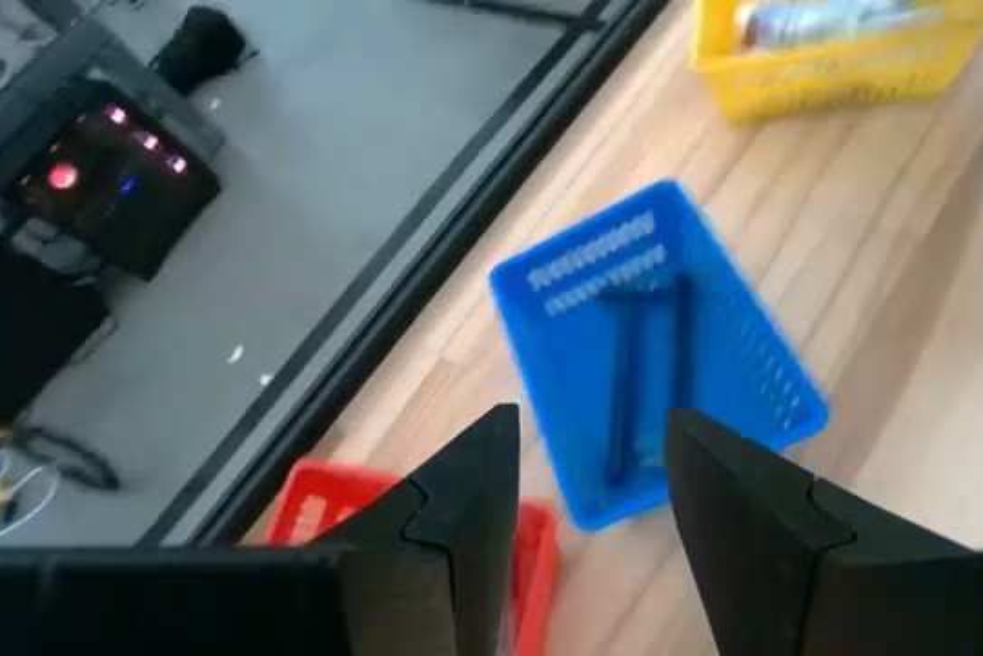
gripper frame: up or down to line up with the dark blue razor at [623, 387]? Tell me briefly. Move the gripper down.
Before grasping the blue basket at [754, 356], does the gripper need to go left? No
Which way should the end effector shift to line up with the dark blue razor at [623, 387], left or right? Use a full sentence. To center on the dark blue razor at [623, 387], the arm must translate right.
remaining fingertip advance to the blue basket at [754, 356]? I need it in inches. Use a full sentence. Measured along the approach axis, the fingertips are short of the blue basket at [754, 356] by 6.5in.
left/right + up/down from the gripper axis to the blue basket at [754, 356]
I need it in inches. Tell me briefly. Shift 3.6in to the right and 2.0in down.
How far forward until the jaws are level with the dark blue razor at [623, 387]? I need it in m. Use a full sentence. To be level with the dark blue razor at [623, 387], the gripper must still advance 0.195m.
